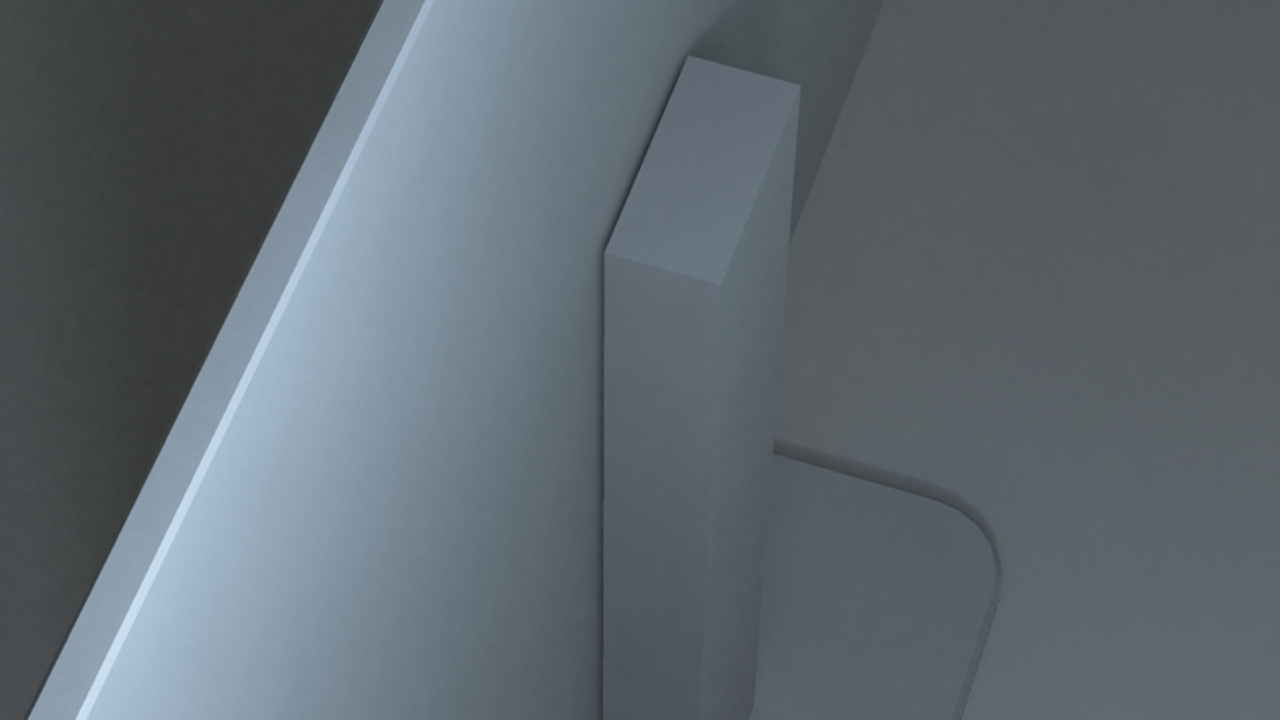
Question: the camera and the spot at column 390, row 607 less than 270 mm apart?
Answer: Nope.

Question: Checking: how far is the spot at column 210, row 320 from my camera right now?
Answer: About 1051 mm.

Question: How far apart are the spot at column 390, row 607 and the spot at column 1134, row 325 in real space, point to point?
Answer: About 471 mm.

